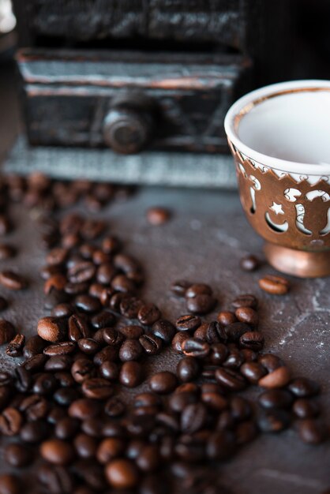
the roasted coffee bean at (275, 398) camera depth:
11.7 inches
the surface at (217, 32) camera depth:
15.0 inches
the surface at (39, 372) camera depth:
12.5 inches
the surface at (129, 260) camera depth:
14.6 inches
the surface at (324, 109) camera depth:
14.2 inches
